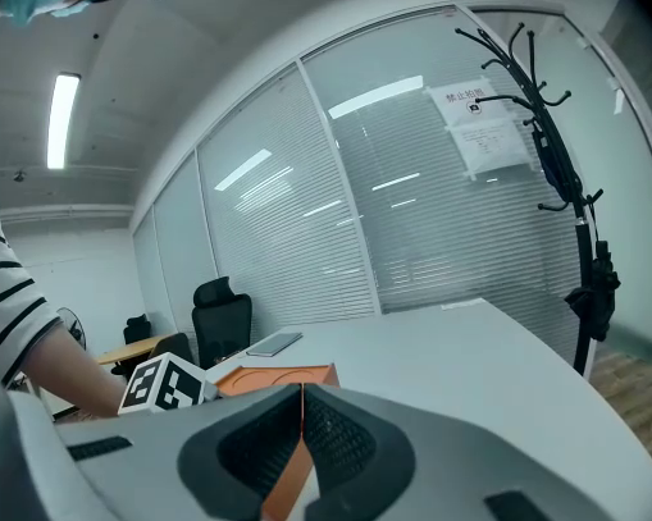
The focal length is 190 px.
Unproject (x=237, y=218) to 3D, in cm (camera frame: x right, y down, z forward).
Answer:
(-60.2, -30.5, 125.4)

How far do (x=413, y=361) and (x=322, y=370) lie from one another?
24.0 centimetres

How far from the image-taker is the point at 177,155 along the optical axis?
158.0 cm

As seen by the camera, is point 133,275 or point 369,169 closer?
point 369,169

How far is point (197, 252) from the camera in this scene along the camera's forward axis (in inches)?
57.77

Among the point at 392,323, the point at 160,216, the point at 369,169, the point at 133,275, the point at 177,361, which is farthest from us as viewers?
the point at 133,275

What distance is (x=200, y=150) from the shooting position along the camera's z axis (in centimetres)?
143.3

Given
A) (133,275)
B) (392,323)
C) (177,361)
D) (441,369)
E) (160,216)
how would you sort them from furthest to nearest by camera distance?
(133,275)
(160,216)
(392,323)
(441,369)
(177,361)

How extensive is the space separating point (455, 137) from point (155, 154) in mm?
3062

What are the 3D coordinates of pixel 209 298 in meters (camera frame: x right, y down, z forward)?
(-0.784, 0.247, 1.147)

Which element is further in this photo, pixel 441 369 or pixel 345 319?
pixel 345 319

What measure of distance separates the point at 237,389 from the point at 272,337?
22.46 inches

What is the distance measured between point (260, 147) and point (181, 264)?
1335mm

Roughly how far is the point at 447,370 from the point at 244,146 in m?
1.59

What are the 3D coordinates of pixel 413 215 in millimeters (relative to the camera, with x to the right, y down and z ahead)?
(392, -206, 852)

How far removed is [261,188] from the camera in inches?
45.70

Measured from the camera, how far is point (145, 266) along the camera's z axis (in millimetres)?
2090

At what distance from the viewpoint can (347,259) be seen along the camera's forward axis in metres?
0.97

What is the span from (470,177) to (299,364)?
101.5cm

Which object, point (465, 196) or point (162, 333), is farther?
point (162, 333)

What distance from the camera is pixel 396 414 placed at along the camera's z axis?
0.06 metres

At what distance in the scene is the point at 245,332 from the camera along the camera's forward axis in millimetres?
1059

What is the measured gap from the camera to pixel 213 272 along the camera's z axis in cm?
138.9
